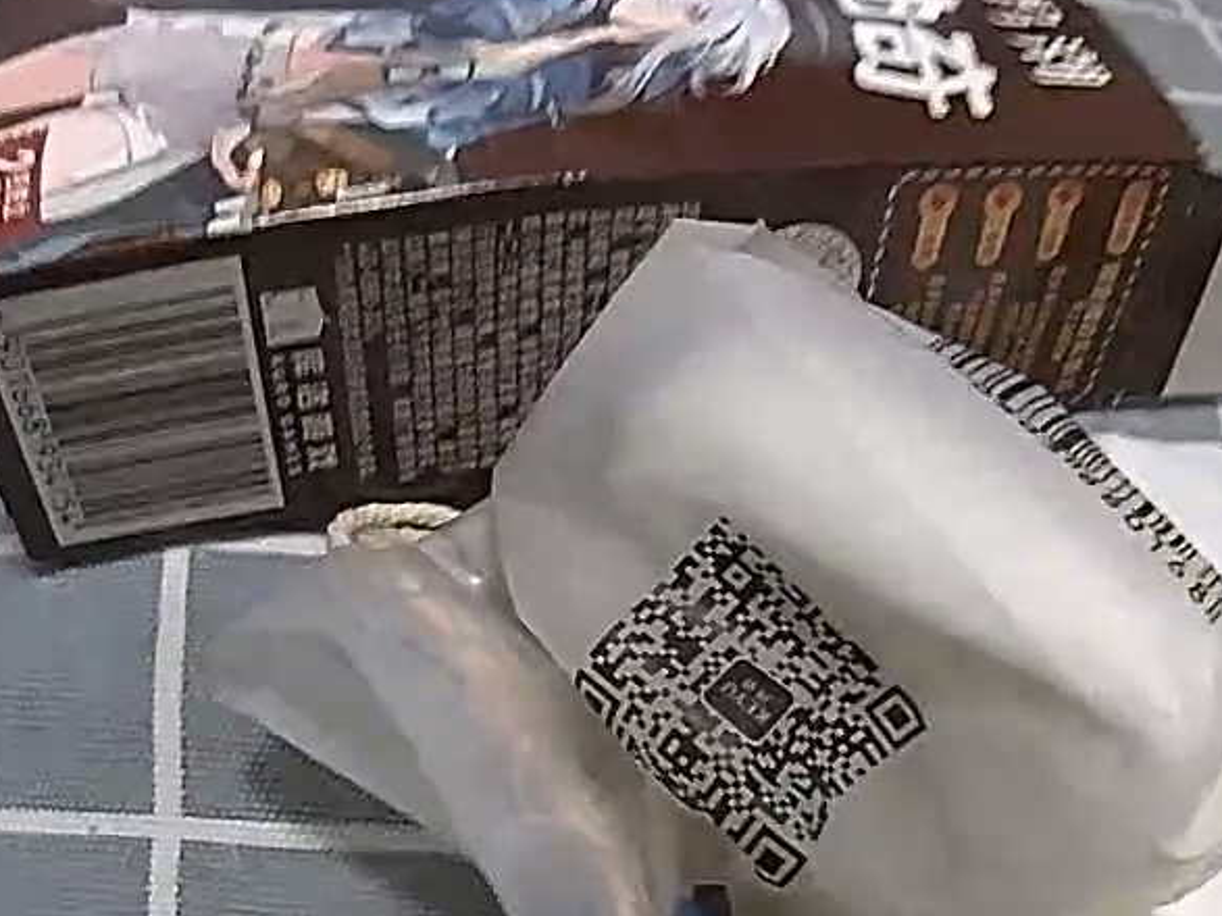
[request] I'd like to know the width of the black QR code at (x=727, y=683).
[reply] About 0.024 meters across.
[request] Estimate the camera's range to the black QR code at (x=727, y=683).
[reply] 0.108 meters or so.
